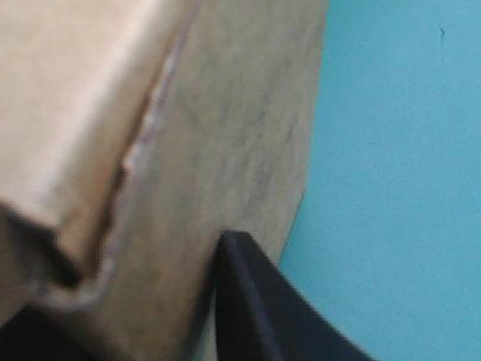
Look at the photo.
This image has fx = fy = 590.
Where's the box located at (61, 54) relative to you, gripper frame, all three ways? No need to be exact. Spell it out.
one centimetre left, six centimetres up, four centimetres back

